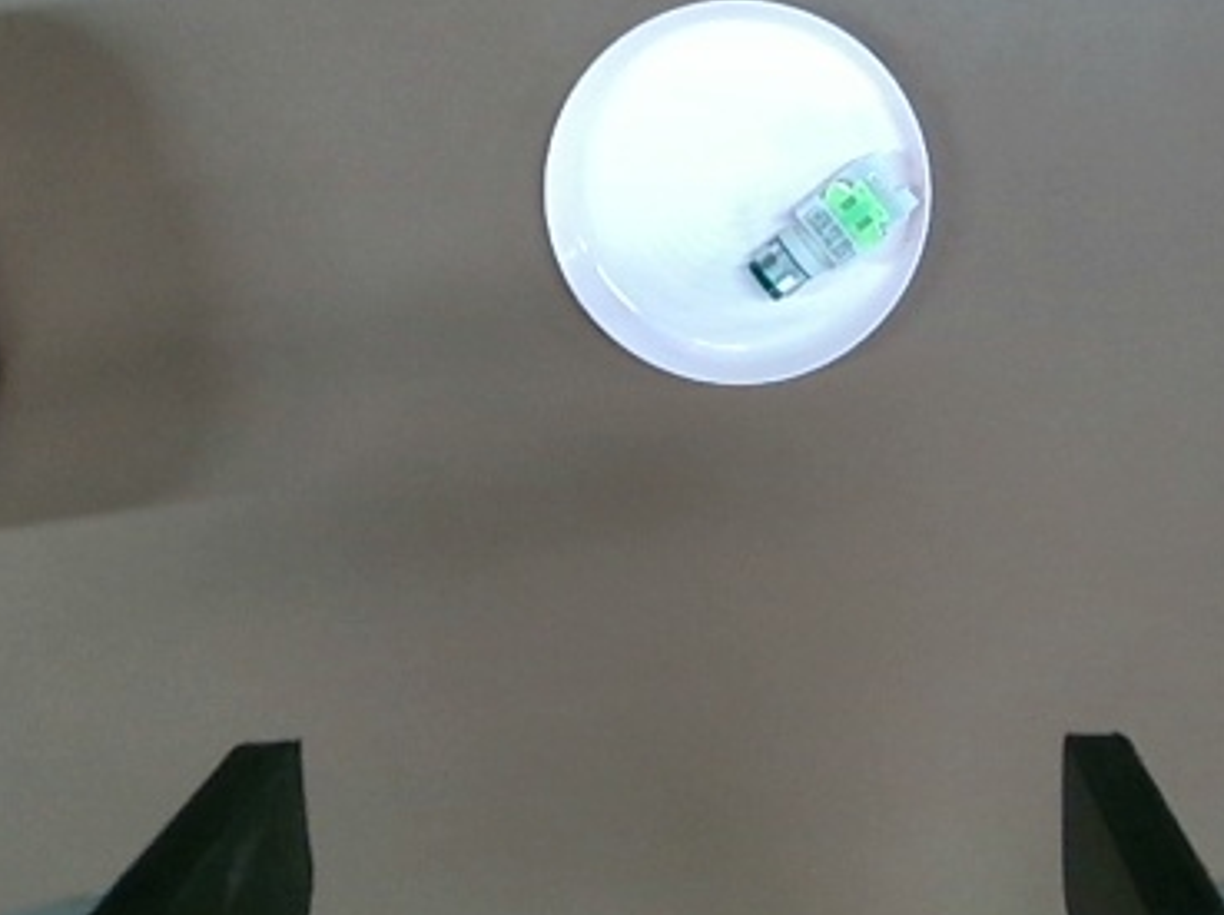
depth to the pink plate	619 mm.
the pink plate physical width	183 mm.
